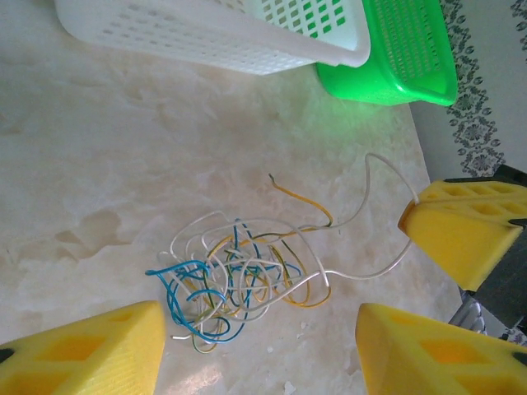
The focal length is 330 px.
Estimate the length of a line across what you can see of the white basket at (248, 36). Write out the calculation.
Real size ~ 23.5 cm
Edges: (74, 37), (368, 37)
Size in the image = 368 - 74 = 294 px
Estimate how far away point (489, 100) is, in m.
0.582
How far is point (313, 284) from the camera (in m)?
0.337
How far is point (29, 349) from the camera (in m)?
0.065
